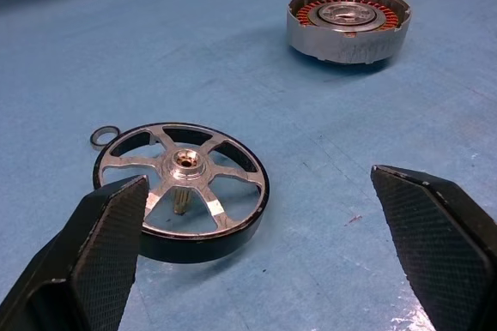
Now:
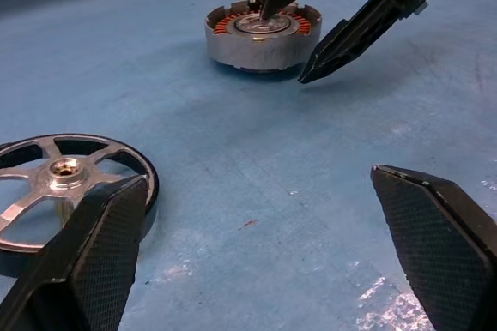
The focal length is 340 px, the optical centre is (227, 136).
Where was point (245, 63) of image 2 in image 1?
[332, 55]
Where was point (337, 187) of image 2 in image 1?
hidden
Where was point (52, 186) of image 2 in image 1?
[175, 176]
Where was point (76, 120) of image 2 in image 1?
[167, 106]
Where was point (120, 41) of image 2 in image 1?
[194, 25]
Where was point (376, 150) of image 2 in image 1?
[473, 152]
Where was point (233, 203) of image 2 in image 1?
[335, 198]
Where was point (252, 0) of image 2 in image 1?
out of view
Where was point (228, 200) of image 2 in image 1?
[330, 195]
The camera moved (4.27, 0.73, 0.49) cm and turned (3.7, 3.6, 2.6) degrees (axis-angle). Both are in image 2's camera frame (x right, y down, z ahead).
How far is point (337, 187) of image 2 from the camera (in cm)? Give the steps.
In image 1: hidden, so can't triangulate
Estimated depth ≈ 17.3 cm
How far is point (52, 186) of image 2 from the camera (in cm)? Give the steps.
In image 1: (175, 176)
Lens distortion: small
Corrected for the turn = (175, 176) rotated by (-3.7, -3.6, -2.6) degrees = (155, 202)
Shift in x = 155 - 52 = 103 px
Pixels from centre = 155 - 227 = -72 px
Depth = (focal length · move right - pixels from centre · move ahead) / shift = (340 · 4.27 - (-72) · 0.49) / 103 = (1451.8 - (-35.28)) / 103 = 1487.08 / 103 = 14.4 cm
